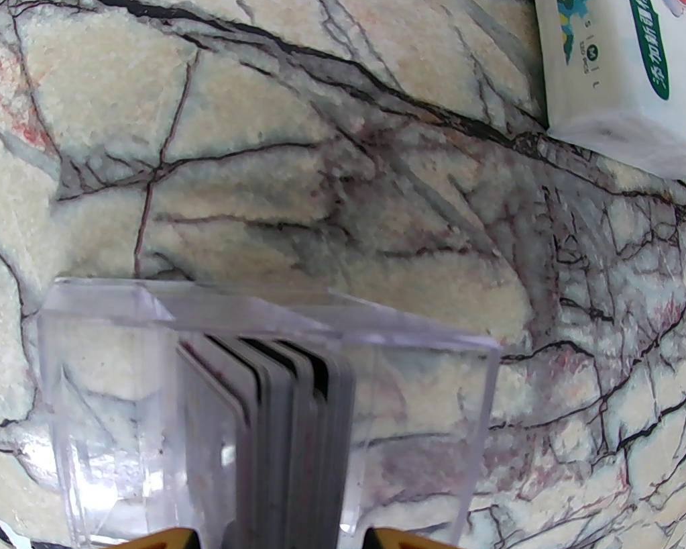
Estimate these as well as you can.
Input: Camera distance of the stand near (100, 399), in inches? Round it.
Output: About 5 inches
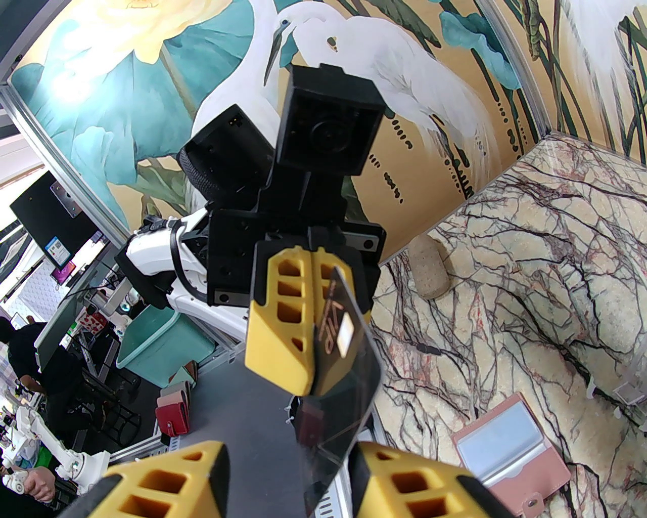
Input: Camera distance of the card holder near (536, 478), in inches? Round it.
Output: About 9 inches
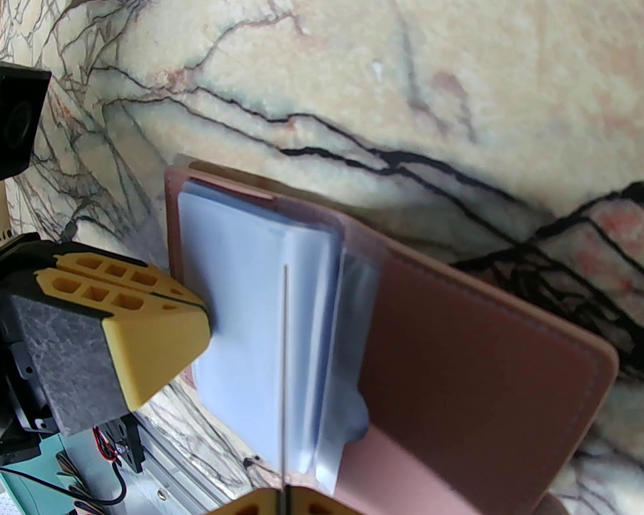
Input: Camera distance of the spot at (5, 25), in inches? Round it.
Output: About 13 inches
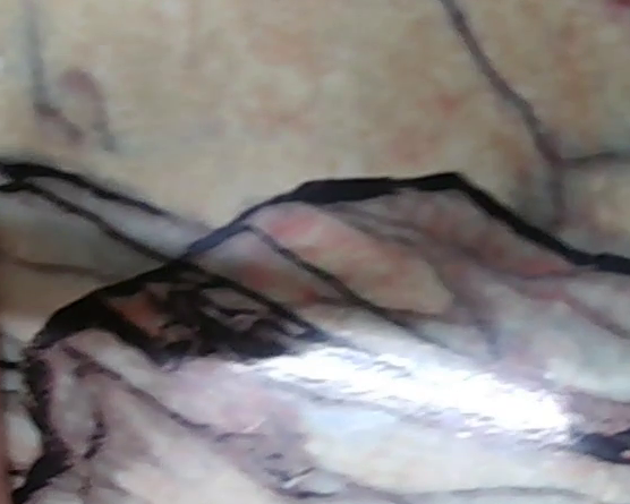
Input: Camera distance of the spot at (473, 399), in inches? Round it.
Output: About 6 inches
